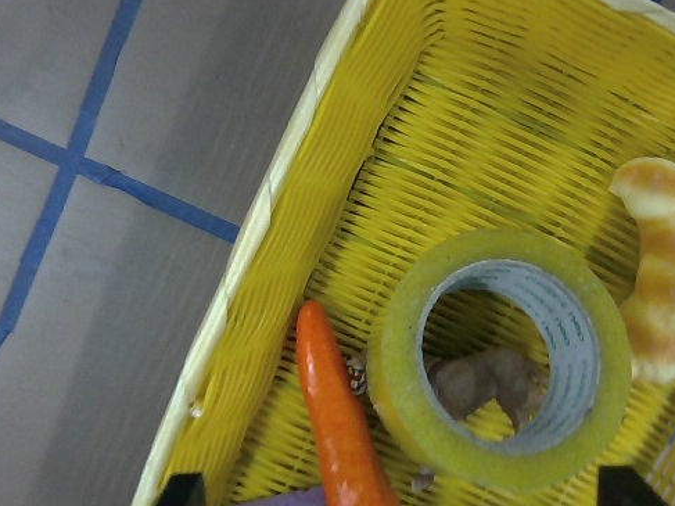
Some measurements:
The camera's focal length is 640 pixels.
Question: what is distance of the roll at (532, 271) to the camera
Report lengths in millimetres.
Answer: 286 millimetres

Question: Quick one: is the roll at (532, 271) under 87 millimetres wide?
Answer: no

